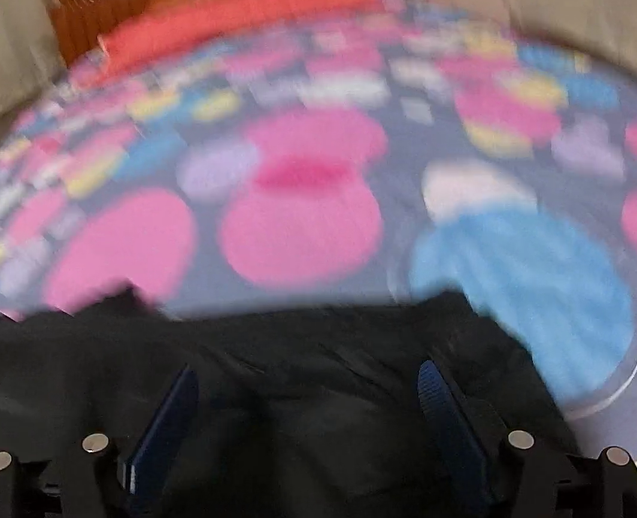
[INFO] depth at the point at (469,71): 44 cm
[INFO] depth to the point at (181,133): 42 cm
[INFO] less depth (the point at (491,95) vs the point at (314,447)): the point at (314,447)
[INFO] lens-to-point at (136,260) distance: 27 cm
[INFO] the point at (294,333) observed depth: 18 cm
[INFO] the point at (406,120) camera depth: 35 cm
